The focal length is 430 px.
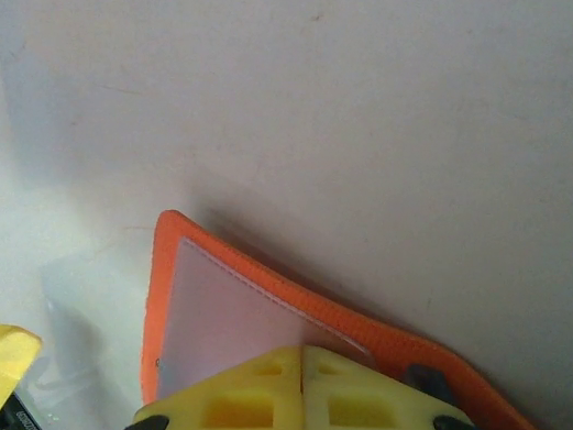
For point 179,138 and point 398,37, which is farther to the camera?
point 179,138

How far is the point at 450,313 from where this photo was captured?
3.14 inches

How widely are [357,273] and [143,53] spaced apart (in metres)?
0.085

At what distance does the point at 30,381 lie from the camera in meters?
0.343

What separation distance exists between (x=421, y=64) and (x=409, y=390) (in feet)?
0.178

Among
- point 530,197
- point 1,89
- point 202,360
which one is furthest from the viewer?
point 1,89

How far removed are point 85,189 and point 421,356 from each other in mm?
143

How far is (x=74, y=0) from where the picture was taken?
0.137 m

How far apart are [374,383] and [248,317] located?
4.6cm

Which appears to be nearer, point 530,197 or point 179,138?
point 530,197

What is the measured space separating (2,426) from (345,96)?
1.494 ft

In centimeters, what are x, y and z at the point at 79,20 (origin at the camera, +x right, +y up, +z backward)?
(-6.7, 6.3, -13.9)

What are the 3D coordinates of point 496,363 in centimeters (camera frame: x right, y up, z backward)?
(3.8, -2.7, -7.6)

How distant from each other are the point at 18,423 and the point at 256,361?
0.403 meters

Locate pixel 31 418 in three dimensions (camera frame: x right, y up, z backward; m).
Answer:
(-0.223, -0.178, -0.379)

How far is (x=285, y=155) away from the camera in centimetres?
9.6

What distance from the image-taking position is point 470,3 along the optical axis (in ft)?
0.208

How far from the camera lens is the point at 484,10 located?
0.062m

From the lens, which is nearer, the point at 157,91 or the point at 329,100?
the point at 329,100

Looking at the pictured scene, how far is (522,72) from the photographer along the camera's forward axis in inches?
2.41

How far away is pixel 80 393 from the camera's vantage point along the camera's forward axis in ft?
0.843

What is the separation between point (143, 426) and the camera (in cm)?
6.2

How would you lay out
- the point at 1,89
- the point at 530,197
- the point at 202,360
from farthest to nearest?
the point at 1,89 > the point at 202,360 > the point at 530,197
